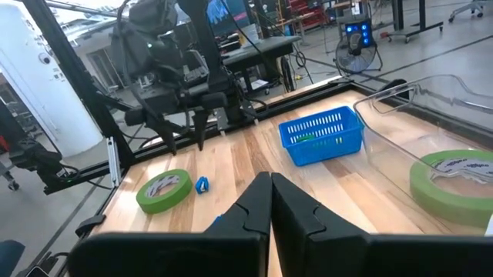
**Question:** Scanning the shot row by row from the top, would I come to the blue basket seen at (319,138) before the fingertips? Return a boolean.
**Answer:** true

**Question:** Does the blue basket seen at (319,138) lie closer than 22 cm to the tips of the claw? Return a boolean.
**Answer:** false

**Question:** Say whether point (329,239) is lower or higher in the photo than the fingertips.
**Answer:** lower

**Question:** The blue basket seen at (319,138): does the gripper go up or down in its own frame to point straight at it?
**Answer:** down

